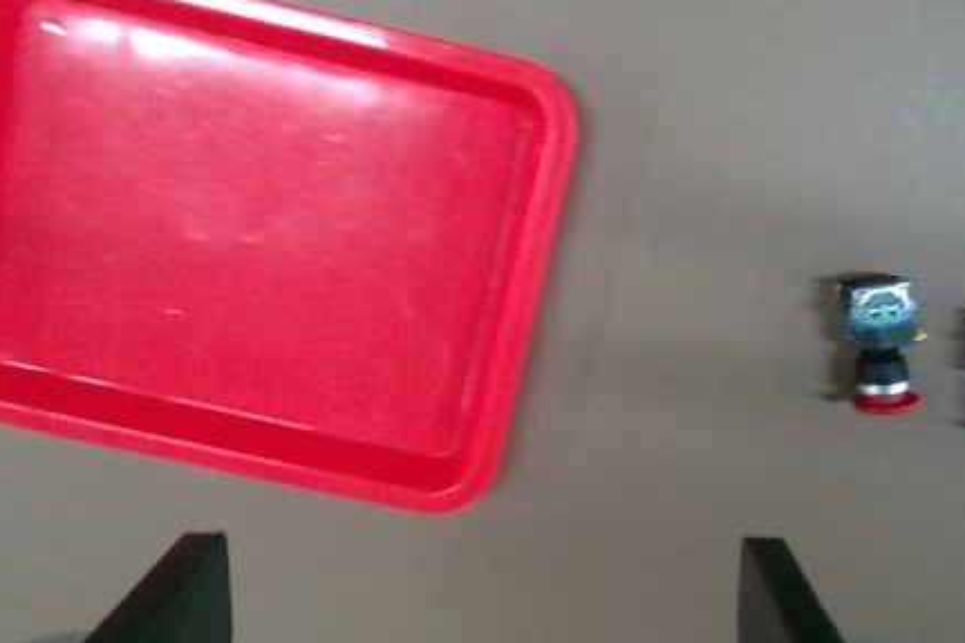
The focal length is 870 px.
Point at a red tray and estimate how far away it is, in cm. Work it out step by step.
Location: (242, 229)
Endpoints: (177, 458), (278, 6)
Span in the image = √((278 - 177)² + (458 - 6)²) = 463 px
Real span ≈ 26.1 cm
Depth = focal length · real span / span in the image = 870 · 26.1 / 463 = 49.0 cm
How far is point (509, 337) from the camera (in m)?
0.49
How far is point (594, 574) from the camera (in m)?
0.55
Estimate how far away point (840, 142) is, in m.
0.50
